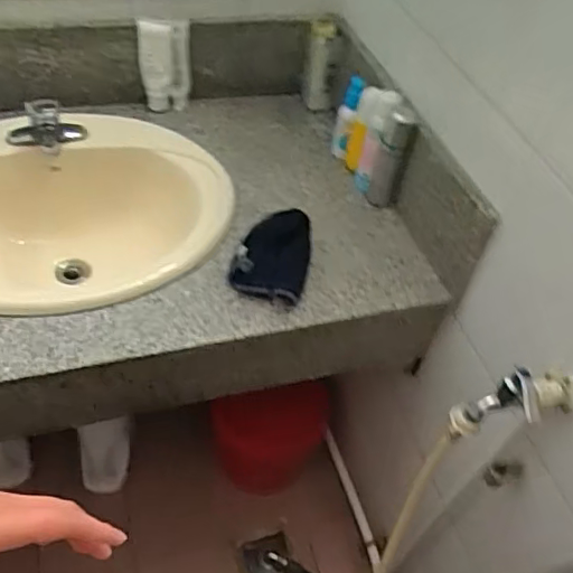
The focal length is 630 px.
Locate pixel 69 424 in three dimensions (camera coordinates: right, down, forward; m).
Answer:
(-0.313, 0.200, 0.894)

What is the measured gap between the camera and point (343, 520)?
147.4 centimetres

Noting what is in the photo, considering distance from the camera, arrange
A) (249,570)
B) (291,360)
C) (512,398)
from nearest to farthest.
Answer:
1. (512,398)
2. (291,360)
3. (249,570)

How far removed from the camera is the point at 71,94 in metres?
1.171

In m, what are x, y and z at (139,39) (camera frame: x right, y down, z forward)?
(-0.255, -0.425, 1.117)

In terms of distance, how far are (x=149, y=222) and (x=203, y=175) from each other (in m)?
0.127

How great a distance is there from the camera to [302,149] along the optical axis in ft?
3.864

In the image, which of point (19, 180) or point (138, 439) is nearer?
point (19, 180)

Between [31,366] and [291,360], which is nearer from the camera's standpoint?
[31,366]

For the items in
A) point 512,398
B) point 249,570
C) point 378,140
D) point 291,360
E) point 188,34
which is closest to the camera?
point 512,398

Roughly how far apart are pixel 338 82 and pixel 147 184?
407mm

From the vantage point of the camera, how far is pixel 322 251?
0.980 meters

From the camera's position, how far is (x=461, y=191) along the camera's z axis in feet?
2.896

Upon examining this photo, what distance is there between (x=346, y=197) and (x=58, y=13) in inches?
22.08

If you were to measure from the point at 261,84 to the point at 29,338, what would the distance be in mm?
735

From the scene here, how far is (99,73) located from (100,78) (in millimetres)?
11

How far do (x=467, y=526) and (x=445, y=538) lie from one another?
0.047 meters

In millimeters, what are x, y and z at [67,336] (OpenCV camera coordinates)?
(-286, 66, 816)

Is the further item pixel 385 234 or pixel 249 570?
pixel 249 570

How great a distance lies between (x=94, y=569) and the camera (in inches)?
54.72

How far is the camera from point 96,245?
1.111 metres

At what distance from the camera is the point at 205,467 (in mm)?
1523

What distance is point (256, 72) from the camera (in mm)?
1272
